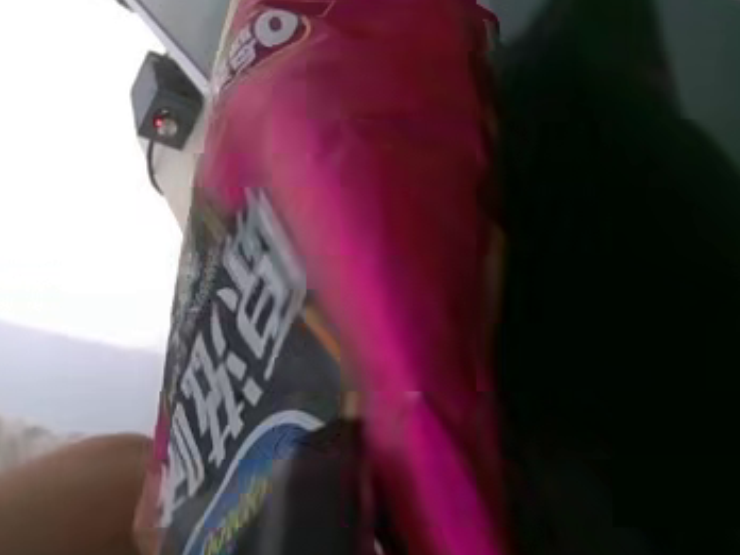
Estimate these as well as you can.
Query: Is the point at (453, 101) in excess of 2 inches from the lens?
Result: yes
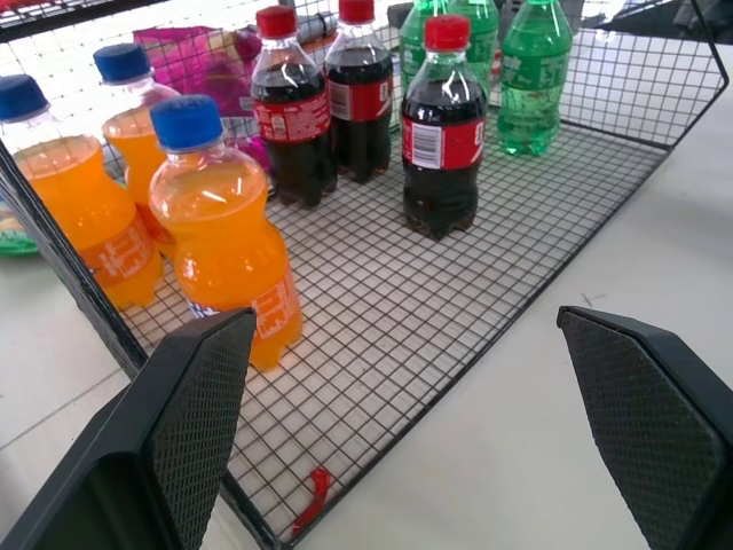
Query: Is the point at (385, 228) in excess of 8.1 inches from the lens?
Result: yes
